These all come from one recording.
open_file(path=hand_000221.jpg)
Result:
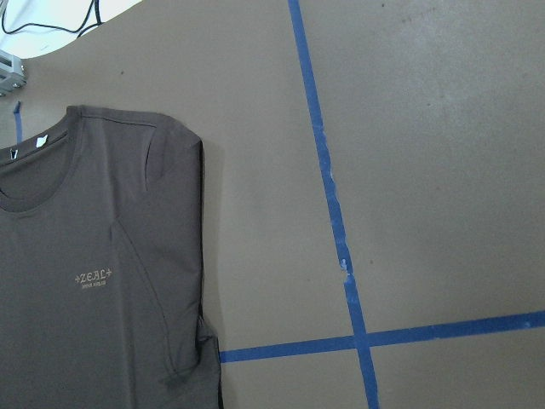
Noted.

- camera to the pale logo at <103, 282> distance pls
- approx. 16.6 inches
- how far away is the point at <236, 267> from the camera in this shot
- approx. 14.1 inches
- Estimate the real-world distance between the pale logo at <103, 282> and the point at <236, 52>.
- approx. 10.9 inches
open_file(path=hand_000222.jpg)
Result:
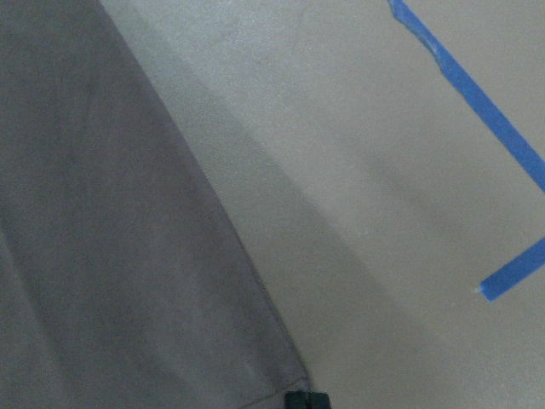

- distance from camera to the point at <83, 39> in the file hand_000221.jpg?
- approx. 19.5 inches
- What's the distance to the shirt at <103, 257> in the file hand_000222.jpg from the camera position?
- approx. 8.3 inches
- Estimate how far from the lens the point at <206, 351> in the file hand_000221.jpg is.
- approx. 14.0 inches
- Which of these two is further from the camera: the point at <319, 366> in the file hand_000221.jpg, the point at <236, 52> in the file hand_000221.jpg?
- the point at <236, 52> in the file hand_000221.jpg
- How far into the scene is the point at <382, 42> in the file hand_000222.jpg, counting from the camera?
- approx. 8.5 inches
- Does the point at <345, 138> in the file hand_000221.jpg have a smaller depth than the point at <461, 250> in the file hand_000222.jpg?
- no
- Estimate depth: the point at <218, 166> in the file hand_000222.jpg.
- approx. 8.5 inches
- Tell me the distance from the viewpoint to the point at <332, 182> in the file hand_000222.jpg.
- approx. 8.2 inches
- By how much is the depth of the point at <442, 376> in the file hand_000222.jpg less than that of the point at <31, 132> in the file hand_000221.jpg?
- 12.8 inches
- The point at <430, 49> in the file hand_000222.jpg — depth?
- approx. 8.3 inches
